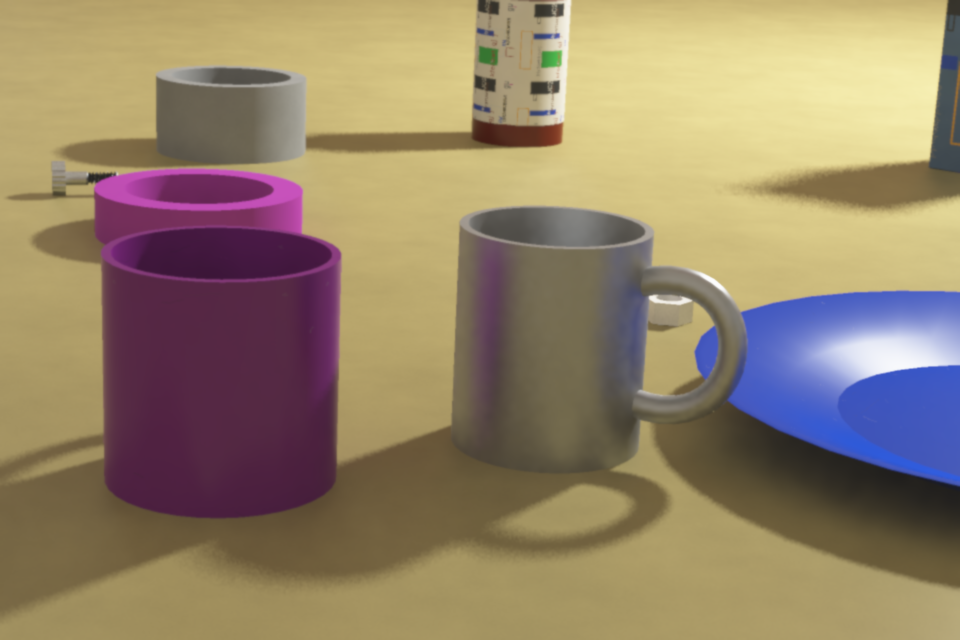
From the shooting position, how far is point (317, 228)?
0.94 meters

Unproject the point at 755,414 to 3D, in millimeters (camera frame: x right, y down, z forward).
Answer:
(94, 32, 602)

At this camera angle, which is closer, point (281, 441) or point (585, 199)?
point (281, 441)

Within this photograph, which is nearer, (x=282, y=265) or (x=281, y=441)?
(x=281, y=441)

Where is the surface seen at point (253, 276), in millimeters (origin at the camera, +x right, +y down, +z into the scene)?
(-77, -15, 601)

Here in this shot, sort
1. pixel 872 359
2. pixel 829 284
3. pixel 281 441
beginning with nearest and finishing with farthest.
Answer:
pixel 281 441, pixel 872 359, pixel 829 284

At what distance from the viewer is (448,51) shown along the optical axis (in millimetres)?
1685

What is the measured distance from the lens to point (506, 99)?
1193 mm

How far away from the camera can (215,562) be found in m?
0.52

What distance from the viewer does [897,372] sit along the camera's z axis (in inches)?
28.20

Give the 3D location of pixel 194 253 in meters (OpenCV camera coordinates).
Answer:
(-0.096, -0.022, 0.596)

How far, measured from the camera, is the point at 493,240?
1.920 ft

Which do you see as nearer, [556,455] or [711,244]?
[556,455]

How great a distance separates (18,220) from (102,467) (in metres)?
0.37

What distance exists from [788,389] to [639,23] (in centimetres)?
138.6

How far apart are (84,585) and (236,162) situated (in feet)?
2.06

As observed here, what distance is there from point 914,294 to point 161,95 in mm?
530

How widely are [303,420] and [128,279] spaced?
2.73 inches

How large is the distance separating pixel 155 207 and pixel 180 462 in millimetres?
338

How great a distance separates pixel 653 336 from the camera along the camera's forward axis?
766mm

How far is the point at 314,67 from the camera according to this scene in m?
1.54

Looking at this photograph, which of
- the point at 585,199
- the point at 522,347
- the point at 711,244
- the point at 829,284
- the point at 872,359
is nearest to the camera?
the point at 522,347

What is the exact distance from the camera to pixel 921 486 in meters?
0.60
